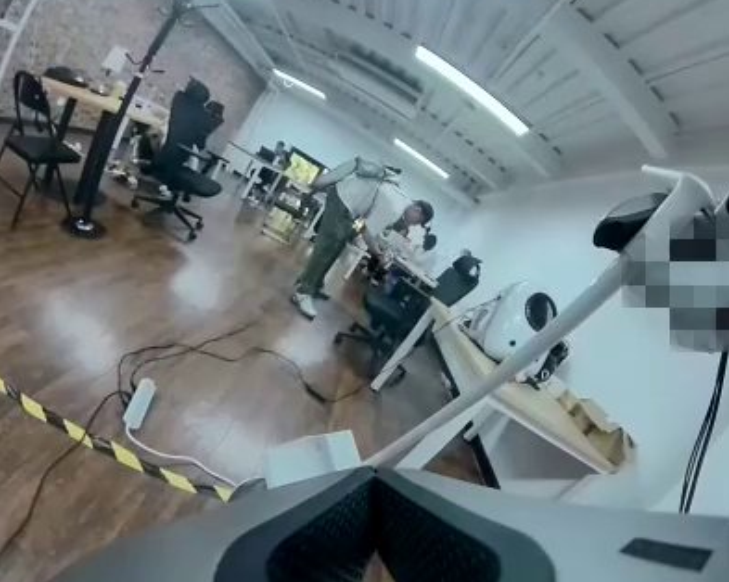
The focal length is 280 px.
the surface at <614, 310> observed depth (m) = 1.44
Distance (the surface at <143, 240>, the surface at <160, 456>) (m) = 1.62
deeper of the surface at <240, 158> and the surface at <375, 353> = surface at <240, 158>
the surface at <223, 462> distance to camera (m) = 0.82
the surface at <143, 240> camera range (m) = 1.69
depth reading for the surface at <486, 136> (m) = 3.95
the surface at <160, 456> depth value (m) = 0.69
